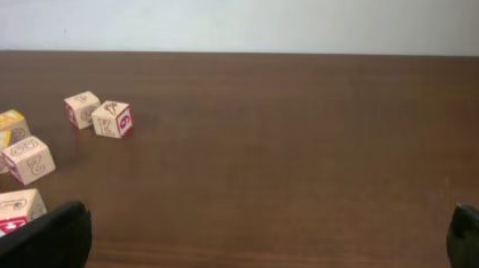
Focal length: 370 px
The distance from the camera to the cream cube seen at [17, 206] is 286 millimetres.
The sideways correction needed to align the end effector with the cream cube seen at [17, 206] is 196 millimetres to the left.
From the fingertips, the distance to the pale cream block seen at [81, 104] comes to 395 millimetres.
